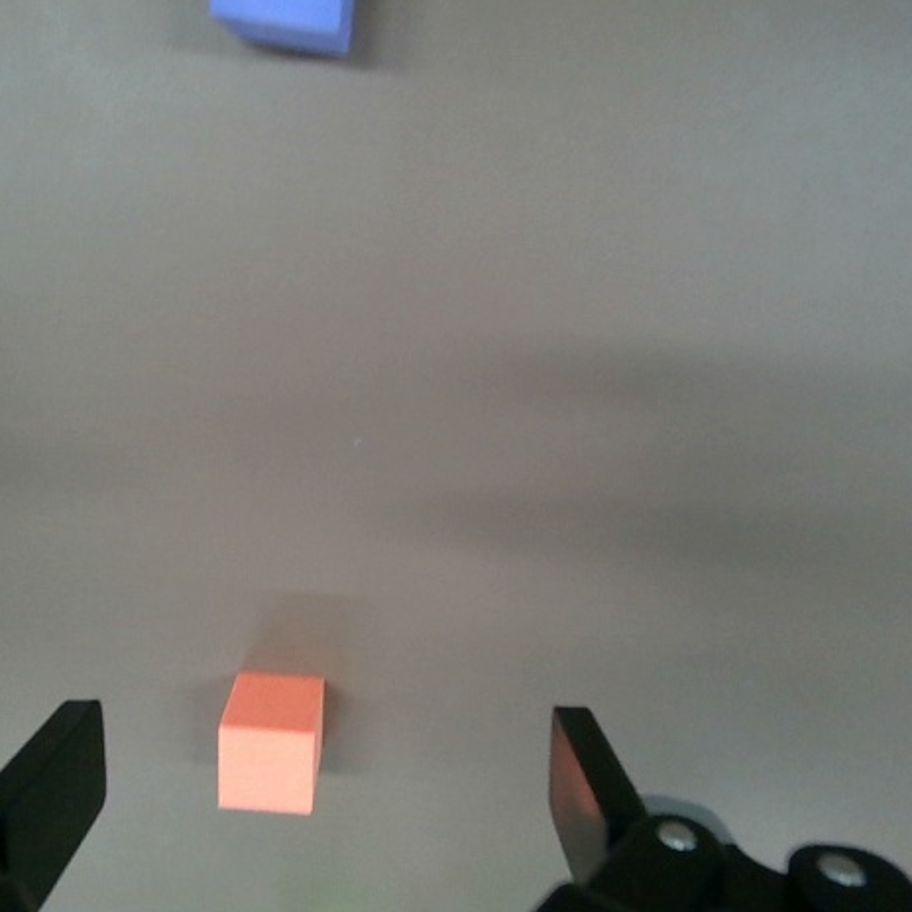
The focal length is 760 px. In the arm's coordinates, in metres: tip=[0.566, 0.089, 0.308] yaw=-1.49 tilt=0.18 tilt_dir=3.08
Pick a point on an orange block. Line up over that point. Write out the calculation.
Orange block: at (272, 720)
Spot straight below the gripper: (373, 393)
Gap right in the picture ≈ -0.067 m
Gap up in the picture ≈ -0.205 m
Picture right, in the arm's axes = (cos(yaw), sin(yaw)) = (cos(-1.49), sin(-1.49)) = (0.081, -0.997)
Picture up, in the arm's axes = (-sin(yaw), cos(yaw)) = (0.997, 0.081)
Move = gap right * picture right + gap up * picture up = -0.067 * (0.081, -0.997) + (-0.205) * (0.997, 0.081) = (-0.210, 0.050) m
New position = tip + move = (0.566, 0.089) + (-0.210, 0.050) = (0.356, 0.139) m
Distance to move = sqrt((-0.210)^2 + 0.050^2) = 0.216 m
Lined up to begin with (within 0.02 m)? 0.216 >= 0.02, so no
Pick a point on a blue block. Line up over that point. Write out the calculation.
Blue block: at (293, 8)
Spot straight below the gripper: (373, 393)
Gap right in the picture ≈ -0.031 m
Gap up in the picture ≈ 0.194 m
Picture right, in the arm's axes = (cos(yaw), sin(yaw)) = (cos(-1.49), sin(-1.49)) = (0.081, -0.997)
Picture up, in the arm's axes = (-sin(yaw), cos(yaw)) = (0.997, 0.081)
Move = gap right * picture right + gap up * picture up = -0.031 * (0.081, -0.997) + 0.194 * (0.997, 0.081) = (0.191, 0.047) m
New position = tip + move = (0.566, 0.089) + (0.191, 0.047) = (0.757, 0.136) m
Distance to move = sqrt(0.191^2 + 0.047^2) = 0.197 m
Lined up to begin with (within 0.02 m)? 0.197 >= 0.02, so no
